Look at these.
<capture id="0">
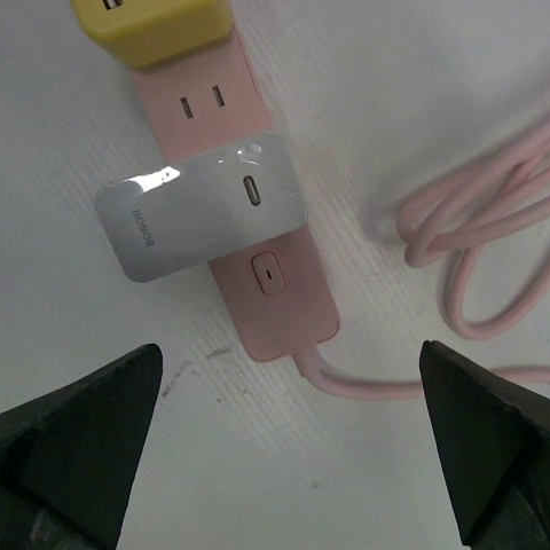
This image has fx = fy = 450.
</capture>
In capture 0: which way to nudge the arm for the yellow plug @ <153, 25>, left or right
left
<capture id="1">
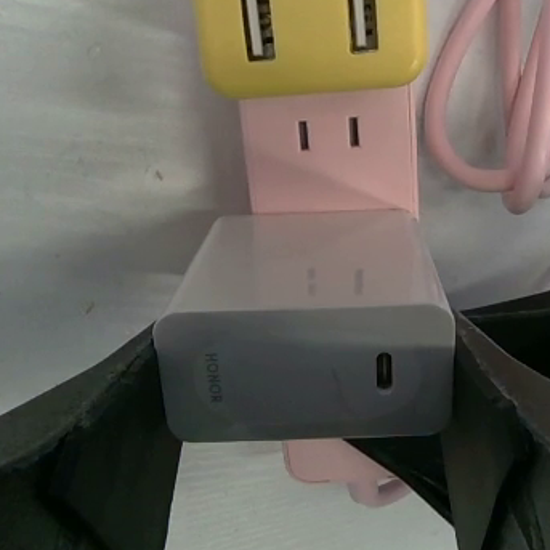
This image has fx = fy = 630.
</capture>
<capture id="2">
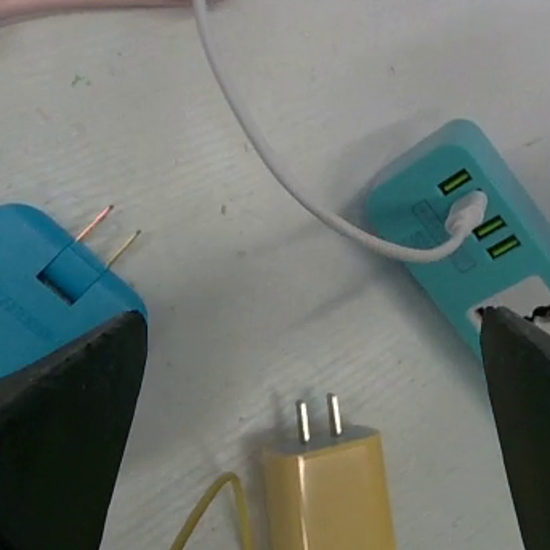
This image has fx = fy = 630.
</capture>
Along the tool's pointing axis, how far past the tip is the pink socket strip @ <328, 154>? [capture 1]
3.6 centimeters
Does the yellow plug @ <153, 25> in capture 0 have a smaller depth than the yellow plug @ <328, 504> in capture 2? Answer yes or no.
yes
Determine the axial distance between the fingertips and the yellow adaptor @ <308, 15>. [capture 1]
3.1 centimeters
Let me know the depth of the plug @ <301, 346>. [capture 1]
11.2 centimeters
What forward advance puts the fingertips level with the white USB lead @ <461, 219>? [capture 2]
6.7 centimeters
